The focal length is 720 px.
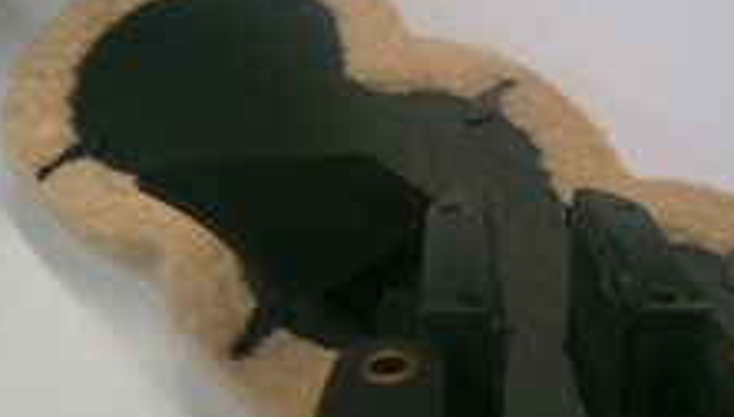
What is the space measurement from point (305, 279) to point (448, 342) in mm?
119

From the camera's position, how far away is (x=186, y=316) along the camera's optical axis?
0.192 metres

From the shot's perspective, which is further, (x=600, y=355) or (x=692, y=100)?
(x=692, y=100)

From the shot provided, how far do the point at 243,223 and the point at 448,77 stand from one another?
0.076 meters

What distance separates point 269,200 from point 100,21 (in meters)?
0.102

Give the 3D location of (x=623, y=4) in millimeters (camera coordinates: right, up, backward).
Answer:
(102, 81, -275)

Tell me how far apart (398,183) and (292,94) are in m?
0.051

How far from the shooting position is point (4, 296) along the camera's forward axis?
0.235 metres

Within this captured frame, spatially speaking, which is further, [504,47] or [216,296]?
[504,47]

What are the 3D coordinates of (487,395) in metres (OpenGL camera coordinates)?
(0.013, -0.020, -0.075)

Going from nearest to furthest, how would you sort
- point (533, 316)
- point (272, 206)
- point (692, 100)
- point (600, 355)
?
point (600, 355) < point (533, 316) < point (272, 206) < point (692, 100)

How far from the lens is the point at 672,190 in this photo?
0.189 meters

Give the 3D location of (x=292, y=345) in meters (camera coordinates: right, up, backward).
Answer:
(-0.017, -0.034, -0.181)

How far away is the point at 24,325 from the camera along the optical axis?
22.8 centimetres

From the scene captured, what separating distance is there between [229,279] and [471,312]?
12.8 centimetres

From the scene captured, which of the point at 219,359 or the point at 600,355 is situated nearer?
the point at 600,355

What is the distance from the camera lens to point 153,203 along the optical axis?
0.691 ft

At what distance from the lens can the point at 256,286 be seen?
0.634 feet

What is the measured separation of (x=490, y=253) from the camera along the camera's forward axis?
8.6cm

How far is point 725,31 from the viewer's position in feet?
0.855

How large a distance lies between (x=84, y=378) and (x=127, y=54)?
0.347 feet

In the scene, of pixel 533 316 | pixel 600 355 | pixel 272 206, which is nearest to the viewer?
pixel 600 355

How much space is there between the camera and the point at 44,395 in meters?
0.215
